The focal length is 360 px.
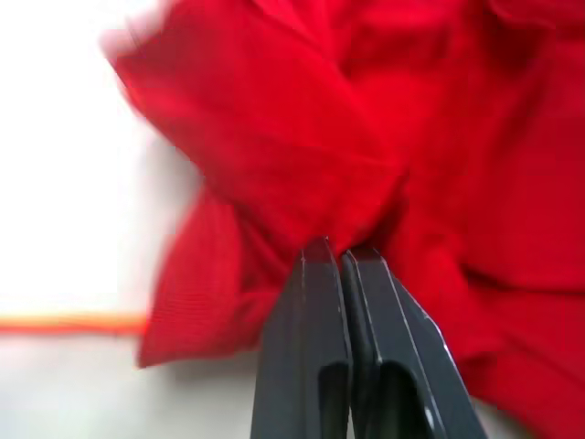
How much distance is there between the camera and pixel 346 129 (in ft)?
0.323

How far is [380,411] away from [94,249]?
96 millimetres

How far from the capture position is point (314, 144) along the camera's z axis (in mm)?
97

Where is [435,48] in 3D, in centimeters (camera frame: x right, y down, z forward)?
(5.2, -6.2, 12.9)

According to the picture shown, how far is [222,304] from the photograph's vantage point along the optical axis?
0.282 feet

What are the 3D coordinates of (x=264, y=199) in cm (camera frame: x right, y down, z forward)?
(-0.8, -0.5, 9.7)

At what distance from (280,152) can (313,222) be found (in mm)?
21

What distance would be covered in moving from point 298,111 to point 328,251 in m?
0.044

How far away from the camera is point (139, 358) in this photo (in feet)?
0.265

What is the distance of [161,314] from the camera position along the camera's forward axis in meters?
0.086

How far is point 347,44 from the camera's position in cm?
12.7

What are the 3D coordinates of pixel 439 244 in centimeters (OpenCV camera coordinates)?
(4.2, 0.7, 10.3)

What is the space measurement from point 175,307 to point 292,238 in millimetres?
33

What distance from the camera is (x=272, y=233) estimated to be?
3.76 inches

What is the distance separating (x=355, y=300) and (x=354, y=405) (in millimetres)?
18

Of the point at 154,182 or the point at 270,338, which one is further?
the point at 154,182

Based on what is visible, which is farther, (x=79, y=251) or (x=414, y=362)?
(x=79, y=251)

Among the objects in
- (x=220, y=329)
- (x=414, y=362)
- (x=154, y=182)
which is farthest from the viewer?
(x=154, y=182)

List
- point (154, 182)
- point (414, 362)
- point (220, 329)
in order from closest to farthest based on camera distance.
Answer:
1. point (414, 362)
2. point (220, 329)
3. point (154, 182)

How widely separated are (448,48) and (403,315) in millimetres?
109

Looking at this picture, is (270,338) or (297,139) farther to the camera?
(297,139)

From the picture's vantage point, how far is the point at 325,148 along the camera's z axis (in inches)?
3.81

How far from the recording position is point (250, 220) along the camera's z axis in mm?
99
